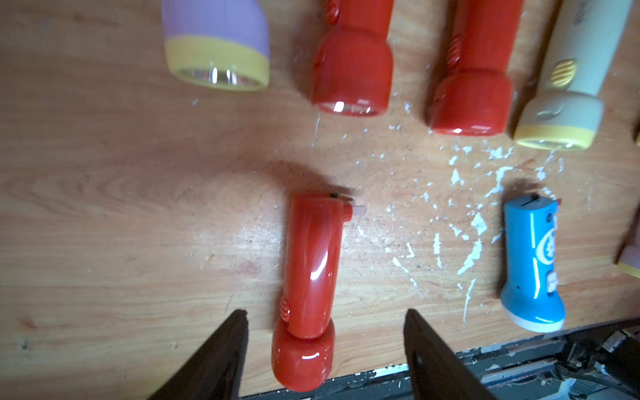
What distance lies between the sticking-out plug seen at x=358, y=209 and the tips of the gripper? Give it in inches. A rough figure will do.

4 inches.

Is the gripper going to be short of the red flashlight seen at x=308, y=262 even after moving 2.5 inches in the direction it points?

No.

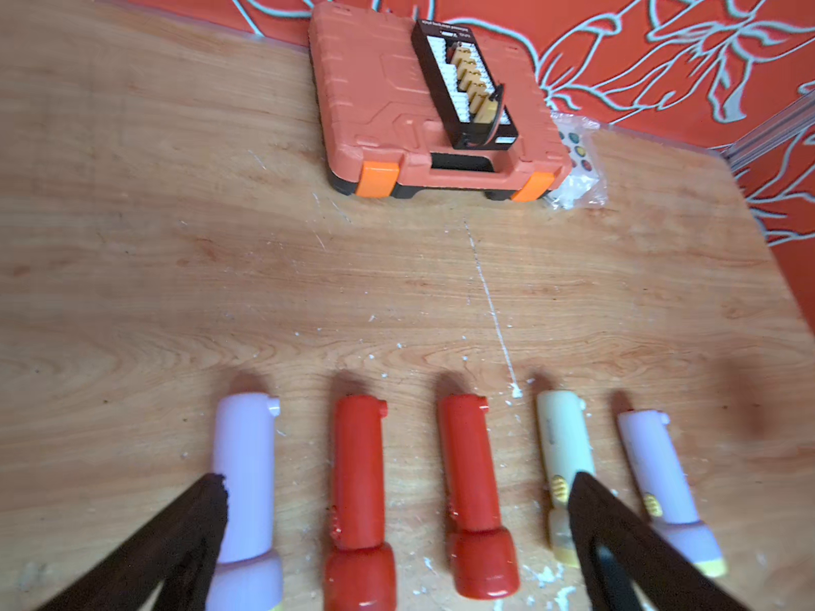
What distance lies between the lilac flashlight seen at x=657, y=472 and the tips of the gripper? Give it in inches. A rough figure will do.

13 inches.

